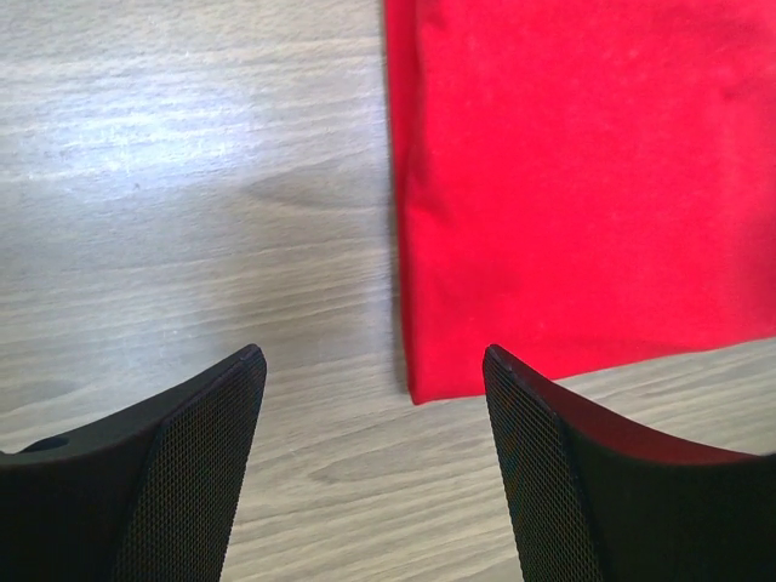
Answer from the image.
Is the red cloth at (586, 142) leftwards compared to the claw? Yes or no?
no

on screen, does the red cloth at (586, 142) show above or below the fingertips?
above

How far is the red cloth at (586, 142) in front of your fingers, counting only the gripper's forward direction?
4.5 inches

